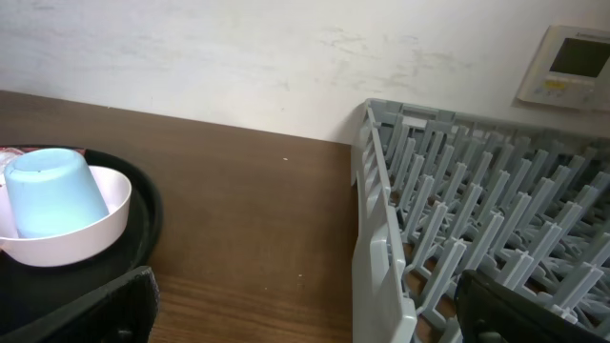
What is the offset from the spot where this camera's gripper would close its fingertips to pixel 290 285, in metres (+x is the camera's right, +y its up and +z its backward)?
(-0.012, -0.079, -0.211)

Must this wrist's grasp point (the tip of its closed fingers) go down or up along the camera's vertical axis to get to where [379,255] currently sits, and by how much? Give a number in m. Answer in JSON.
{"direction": "down", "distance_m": 0.036}

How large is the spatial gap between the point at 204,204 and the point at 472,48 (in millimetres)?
497

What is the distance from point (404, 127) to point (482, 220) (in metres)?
0.203

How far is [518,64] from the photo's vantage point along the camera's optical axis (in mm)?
521

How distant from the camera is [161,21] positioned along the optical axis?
546 mm

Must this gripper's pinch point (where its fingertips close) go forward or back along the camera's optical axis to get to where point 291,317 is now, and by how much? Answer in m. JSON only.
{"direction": "forward", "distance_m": 0.181}

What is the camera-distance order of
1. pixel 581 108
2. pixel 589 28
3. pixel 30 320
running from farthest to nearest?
1. pixel 581 108
2. pixel 589 28
3. pixel 30 320

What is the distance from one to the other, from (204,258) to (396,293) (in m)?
0.206

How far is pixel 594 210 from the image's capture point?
462 mm

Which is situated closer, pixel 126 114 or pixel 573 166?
pixel 573 166

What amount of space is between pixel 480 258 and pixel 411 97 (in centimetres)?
33.9

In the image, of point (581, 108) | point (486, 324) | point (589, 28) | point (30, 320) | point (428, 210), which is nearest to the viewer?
point (486, 324)

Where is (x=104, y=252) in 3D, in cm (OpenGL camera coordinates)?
(-19.7, -8.2, -30.5)

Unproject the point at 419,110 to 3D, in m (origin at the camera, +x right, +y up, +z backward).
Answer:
(0.212, 0.109, -0.555)

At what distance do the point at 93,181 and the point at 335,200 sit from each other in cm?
29.0

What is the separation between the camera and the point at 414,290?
12.43 inches

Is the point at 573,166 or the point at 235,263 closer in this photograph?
the point at 235,263

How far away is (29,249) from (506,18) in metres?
0.679

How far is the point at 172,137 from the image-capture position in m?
0.549

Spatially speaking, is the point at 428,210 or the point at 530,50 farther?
the point at 530,50

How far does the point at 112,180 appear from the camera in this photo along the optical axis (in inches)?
12.65

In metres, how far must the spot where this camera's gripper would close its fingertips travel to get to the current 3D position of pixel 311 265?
0.247

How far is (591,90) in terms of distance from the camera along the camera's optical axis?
51.8cm

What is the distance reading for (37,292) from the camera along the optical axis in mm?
264

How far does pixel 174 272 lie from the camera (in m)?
0.301

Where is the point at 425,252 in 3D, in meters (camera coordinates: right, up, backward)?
(0.129, -0.086, -0.323)
